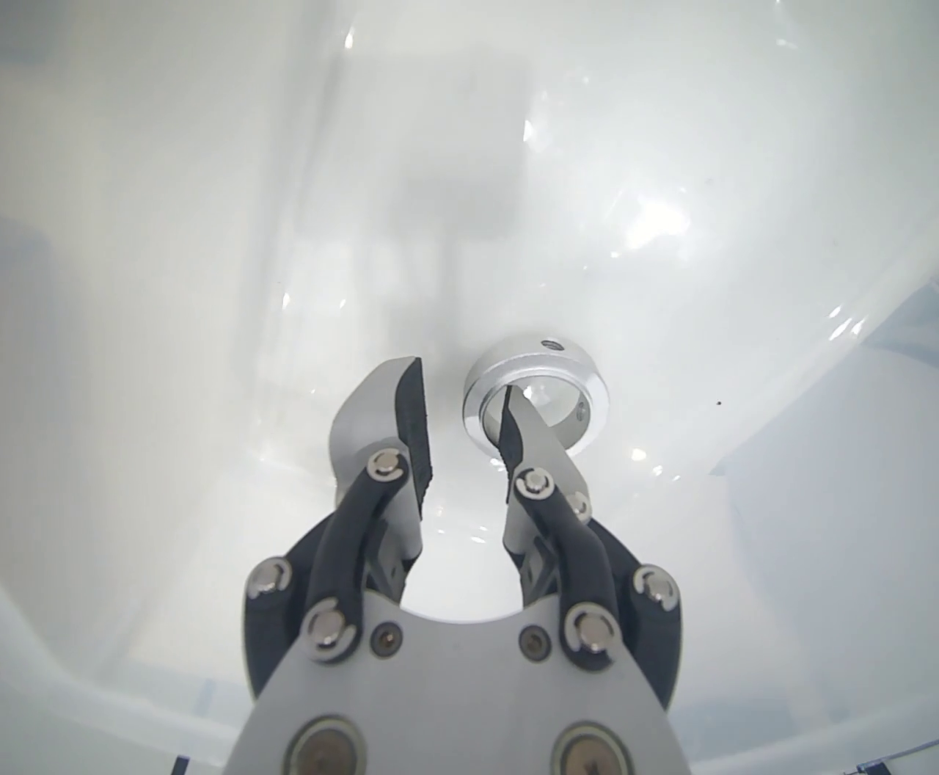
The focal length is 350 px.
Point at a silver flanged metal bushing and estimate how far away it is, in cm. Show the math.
Location: (526, 362)
Opposite edges: (464, 396), (608, 394)
Size in pixels = sqrt((608 - 464)**2 + (396 - 394)**2) = 144 px
Real size ~ 5.0 cm
Depth = focal length * real size / size in pixels = 350 * 5.0 / 144 = 12.2 cm
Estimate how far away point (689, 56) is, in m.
0.075
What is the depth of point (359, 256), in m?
0.103
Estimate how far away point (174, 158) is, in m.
0.086
